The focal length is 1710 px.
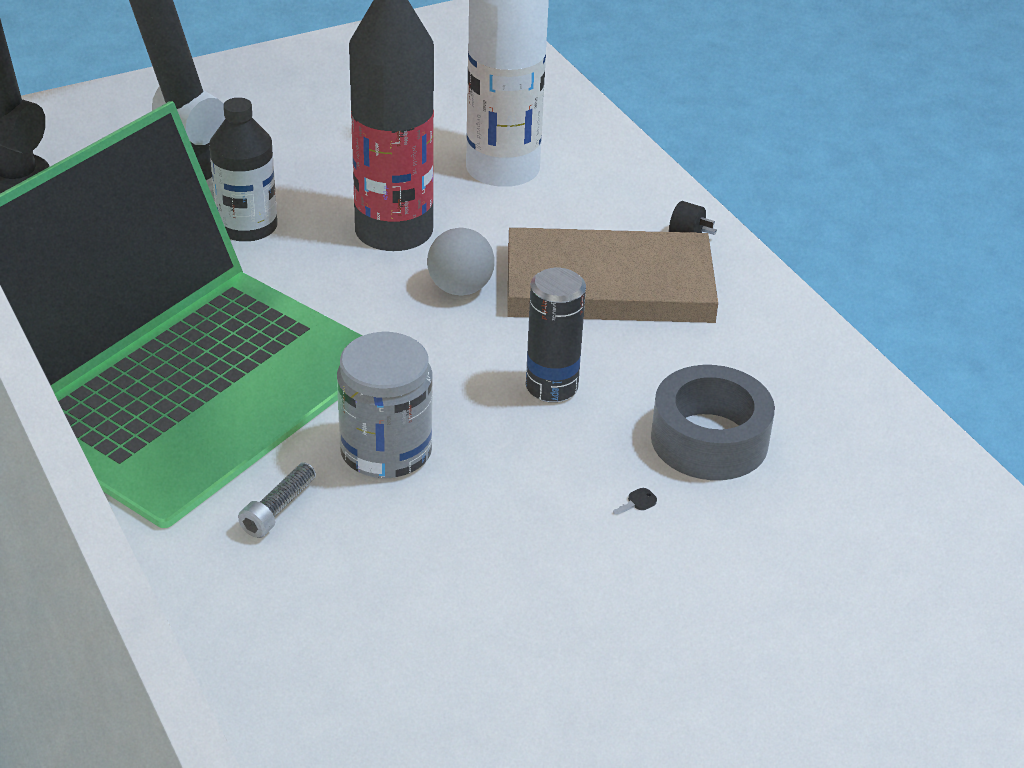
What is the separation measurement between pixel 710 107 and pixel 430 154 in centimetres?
178.6

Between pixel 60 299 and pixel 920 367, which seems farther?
pixel 920 367

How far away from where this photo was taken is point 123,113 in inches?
82.18

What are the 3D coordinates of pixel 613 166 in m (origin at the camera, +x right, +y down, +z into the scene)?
(0.121, -0.259, 2.033)

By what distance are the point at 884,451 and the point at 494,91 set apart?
0.60 m

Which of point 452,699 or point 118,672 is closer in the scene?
point 118,672

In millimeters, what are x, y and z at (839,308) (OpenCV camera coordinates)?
(579, -134, 3020)

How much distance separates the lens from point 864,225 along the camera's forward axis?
3.22 meters

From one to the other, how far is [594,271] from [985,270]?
151.3 cm

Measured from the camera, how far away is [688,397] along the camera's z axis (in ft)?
5.50

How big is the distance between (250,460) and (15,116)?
52.4 cm

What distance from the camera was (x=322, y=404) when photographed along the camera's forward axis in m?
1.67

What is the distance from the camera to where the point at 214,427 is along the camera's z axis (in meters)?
1.64

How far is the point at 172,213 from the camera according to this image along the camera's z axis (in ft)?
5.78

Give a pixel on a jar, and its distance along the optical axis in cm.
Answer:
[385,405], 154.6 cm

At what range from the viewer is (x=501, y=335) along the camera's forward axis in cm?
178.2

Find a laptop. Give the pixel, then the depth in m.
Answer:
[157, 321], 1.755 m

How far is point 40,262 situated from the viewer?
1650 millimetres

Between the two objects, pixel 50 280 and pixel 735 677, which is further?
pixel 50 280
